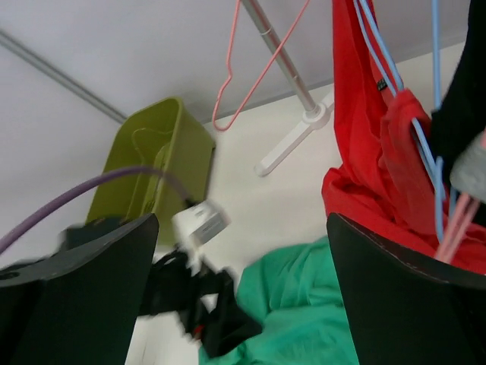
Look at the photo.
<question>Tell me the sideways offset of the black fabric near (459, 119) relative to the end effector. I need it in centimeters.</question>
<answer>13.8 centimeters right</answer>
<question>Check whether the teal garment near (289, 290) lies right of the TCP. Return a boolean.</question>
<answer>True</answer>
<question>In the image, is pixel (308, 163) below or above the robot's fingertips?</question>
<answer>Above</answer>
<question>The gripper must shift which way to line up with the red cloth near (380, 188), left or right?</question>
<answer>Right</answer>
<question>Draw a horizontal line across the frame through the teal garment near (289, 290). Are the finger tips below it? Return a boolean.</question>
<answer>False</answer>
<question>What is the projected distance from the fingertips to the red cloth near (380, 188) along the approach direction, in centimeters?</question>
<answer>19.0 centimeters</answer>
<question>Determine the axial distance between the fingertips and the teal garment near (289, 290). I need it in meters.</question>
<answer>0.097 meters</answer>
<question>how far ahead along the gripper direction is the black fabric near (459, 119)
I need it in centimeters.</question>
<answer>7.0 centimeters</answer>
